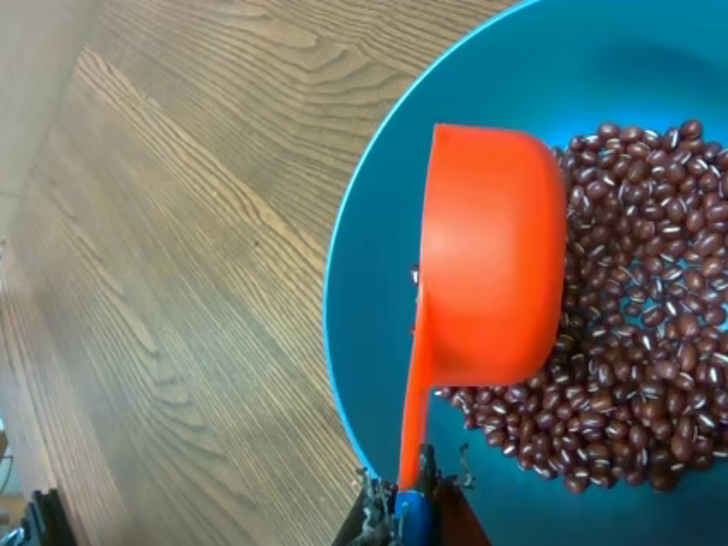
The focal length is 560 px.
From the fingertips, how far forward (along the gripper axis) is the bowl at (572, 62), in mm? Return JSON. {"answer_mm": 131}
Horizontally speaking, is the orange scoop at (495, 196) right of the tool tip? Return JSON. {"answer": true}
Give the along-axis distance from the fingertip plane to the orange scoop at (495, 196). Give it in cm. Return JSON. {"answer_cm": 3.9}
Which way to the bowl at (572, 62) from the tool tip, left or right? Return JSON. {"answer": "right"}
